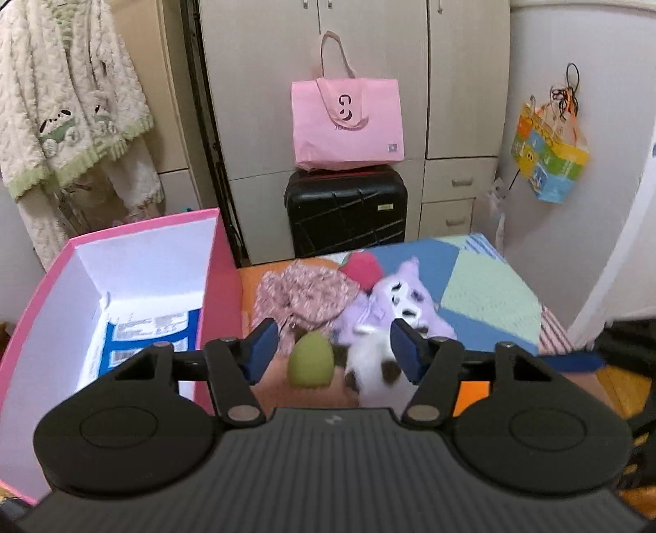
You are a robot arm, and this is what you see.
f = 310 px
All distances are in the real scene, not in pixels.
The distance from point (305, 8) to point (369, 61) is 26.3 cm.
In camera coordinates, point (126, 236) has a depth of 28.3 cm.
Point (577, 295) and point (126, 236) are 108.7 cm apart.
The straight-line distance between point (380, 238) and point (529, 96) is 75.4 cm.
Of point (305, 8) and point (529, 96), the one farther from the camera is point (529, 96).
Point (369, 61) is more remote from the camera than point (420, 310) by 53.4 cm.
